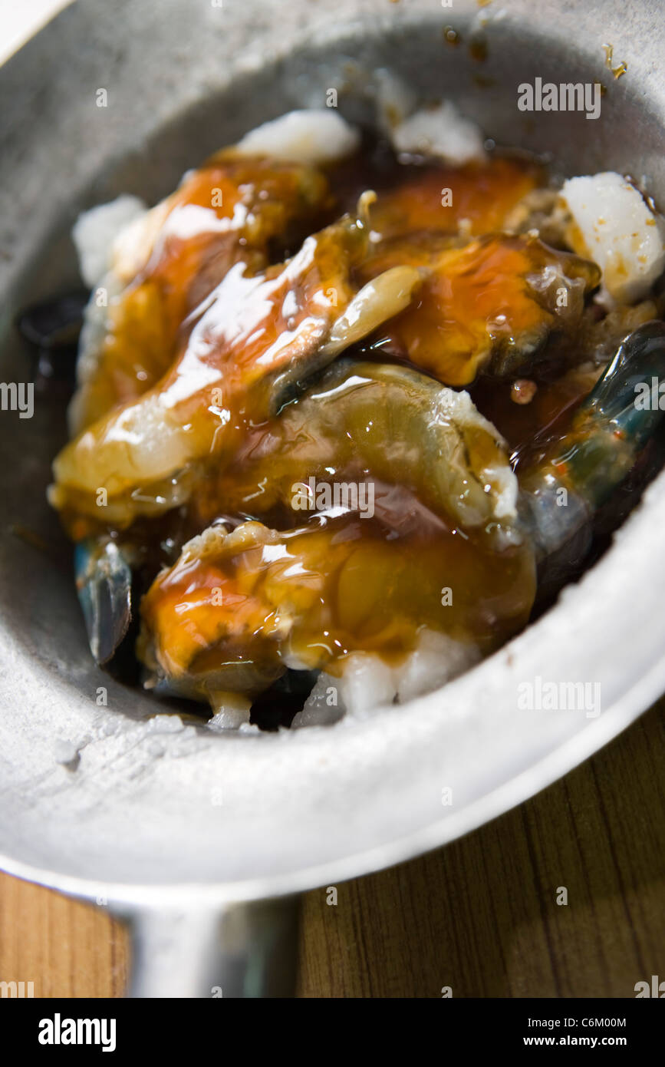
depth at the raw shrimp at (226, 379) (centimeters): 23.8
